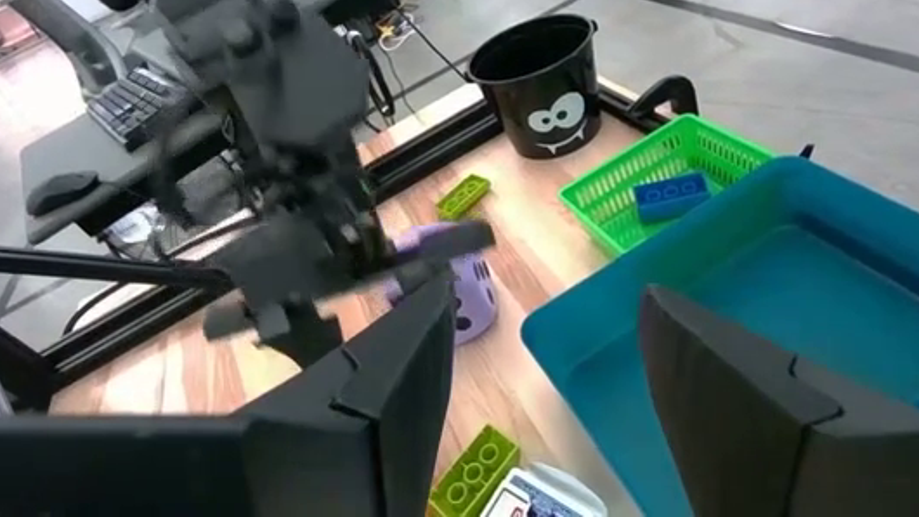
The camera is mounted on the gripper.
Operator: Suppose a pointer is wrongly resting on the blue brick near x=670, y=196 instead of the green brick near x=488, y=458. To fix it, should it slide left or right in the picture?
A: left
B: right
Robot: A
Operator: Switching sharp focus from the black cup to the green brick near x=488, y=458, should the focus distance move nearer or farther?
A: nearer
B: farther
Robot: A
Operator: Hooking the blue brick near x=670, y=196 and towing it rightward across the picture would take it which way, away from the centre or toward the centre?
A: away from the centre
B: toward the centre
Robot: A
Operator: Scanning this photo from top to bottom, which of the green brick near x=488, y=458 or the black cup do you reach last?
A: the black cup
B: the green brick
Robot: B
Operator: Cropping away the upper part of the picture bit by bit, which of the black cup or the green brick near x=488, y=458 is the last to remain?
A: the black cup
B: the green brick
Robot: B
